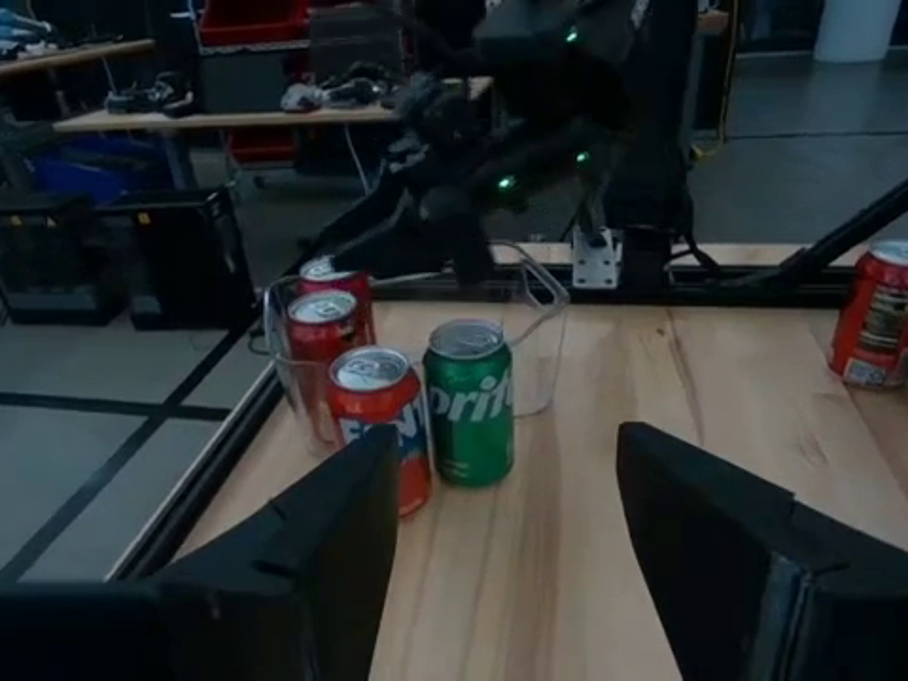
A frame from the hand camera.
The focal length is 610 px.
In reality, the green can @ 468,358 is 5.9 centimeters wide.
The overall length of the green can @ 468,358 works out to 12.6 centimeters.
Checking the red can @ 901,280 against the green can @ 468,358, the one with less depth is the green can.
